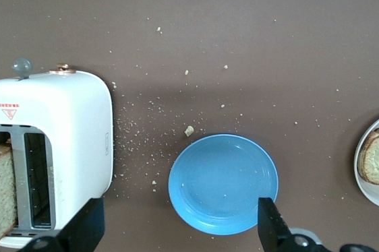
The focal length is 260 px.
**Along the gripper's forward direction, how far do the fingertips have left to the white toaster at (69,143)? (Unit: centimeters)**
15.3 cm

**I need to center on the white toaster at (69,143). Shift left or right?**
Left

